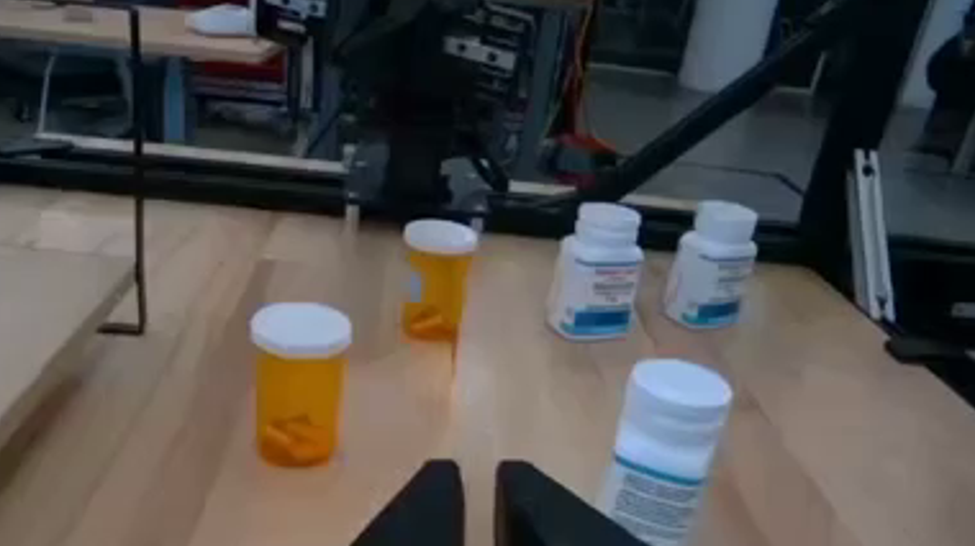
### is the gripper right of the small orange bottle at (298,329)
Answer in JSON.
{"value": true}

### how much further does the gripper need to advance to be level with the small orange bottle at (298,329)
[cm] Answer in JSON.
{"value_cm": 25.7}

